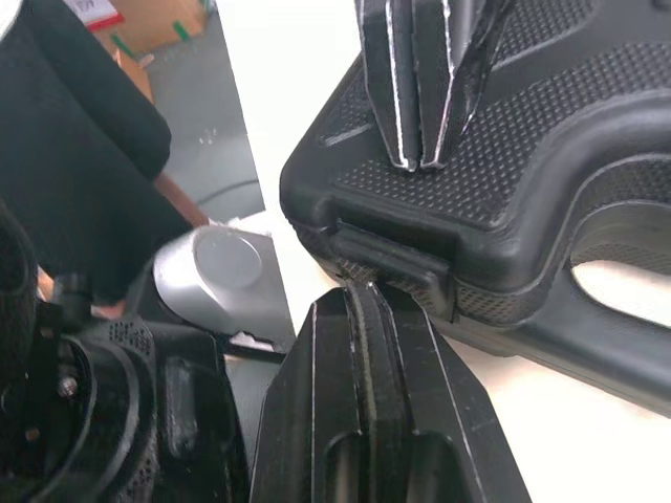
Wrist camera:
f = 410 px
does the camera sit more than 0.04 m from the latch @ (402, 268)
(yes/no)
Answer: Yes.
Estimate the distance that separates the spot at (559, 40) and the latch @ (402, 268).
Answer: 0.060 m.
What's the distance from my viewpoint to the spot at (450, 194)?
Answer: 0.080 m.
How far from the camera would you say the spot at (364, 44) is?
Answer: 0.087 m.
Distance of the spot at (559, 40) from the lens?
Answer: 0.088 m.
